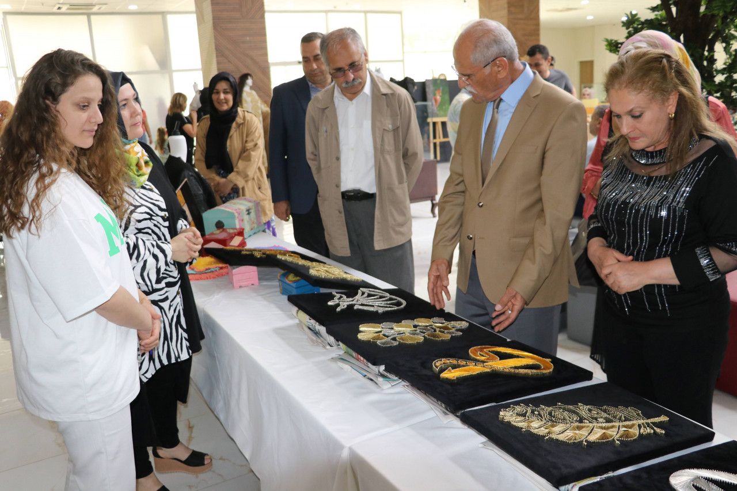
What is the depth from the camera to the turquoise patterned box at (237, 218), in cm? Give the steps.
Opposite edges: (202, 218), (262, 218)
Physical span across the view ≈ 26.9 cm
Span in pixels = 262 - 202 = 60 px
Focal length ≈ 600 px
Depth = focal length × physical span / span in pixels = 600 × 26.9 / 60 = 269.0 cm
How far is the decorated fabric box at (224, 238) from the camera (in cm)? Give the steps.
Opposite edges: (202, 237), (244, 237)
Physical span across the view ≈ 17.6 cm
Span in pixels = 244 - 202 = 42 px
Depth = focal length × physical span / span in pixels = 600 × 17.6 / 42 = 251.4 cm
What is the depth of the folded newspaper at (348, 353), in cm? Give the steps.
Opposite edges: (294, 312), (398, 384)
Physical span across the view ≈ 31.2 cm
Span in pixels = √((398 - 294)² + (384 - 312)²) = 126 px
Depth = focal length × physical span / span in pixels = 600 × 31.2 / 126 = 148.6 cm
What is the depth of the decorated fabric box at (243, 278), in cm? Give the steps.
Opposite edges: (228, 275), (258, 275)
Physical span across the view ≈ 11.1 cm
Span in pixels = 258 - 228 = 30 px
Depth = focal length × physical span / span in pixels = 600 × 11.1 / 30 = 222.0 cm
